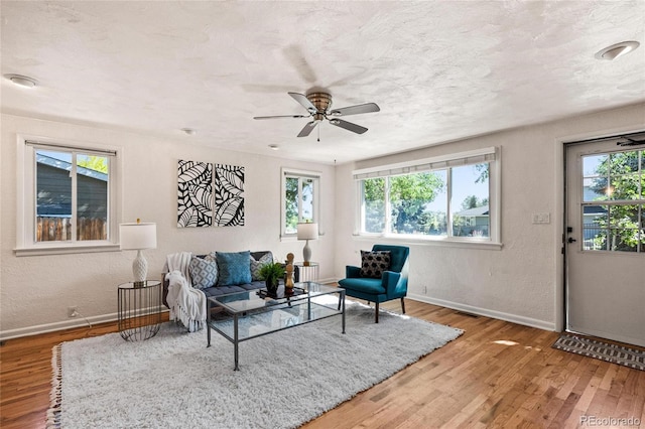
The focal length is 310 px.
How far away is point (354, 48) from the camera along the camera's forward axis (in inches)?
80.7

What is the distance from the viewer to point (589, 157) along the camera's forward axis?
344 centimetres

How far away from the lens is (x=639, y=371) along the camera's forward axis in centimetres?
259

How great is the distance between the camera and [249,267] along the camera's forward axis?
436 cm

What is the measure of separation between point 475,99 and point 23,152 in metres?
4.79

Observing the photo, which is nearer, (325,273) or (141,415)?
(141,415)

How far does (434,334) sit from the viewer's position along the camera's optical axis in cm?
338

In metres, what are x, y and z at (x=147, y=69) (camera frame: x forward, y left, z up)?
(2.32, 1.31, 1.08)

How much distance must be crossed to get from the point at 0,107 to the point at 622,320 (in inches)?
264

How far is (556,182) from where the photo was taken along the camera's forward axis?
11.5 ft

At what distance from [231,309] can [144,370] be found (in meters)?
0.84

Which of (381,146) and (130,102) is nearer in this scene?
(130,102)

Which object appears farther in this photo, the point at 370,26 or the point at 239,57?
the point at 239,57

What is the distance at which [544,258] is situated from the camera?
142 inches

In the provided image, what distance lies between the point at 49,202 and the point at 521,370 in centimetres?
522

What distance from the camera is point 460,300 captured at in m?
4.38

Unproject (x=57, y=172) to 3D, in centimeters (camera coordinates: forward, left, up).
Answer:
(371, 317, 50)

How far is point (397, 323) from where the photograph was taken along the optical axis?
3.71m

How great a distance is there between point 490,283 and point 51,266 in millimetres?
5367

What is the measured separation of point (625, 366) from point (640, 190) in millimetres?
1720

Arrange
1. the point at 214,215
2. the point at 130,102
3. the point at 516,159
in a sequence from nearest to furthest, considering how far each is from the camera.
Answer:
1. the point at 130,102
2. the point at 516,159
3. the point at 214,215

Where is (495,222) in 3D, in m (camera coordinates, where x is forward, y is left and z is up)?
(4.05, -2.26, -0.10)

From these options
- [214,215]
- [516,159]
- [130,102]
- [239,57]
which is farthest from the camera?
[214,215]
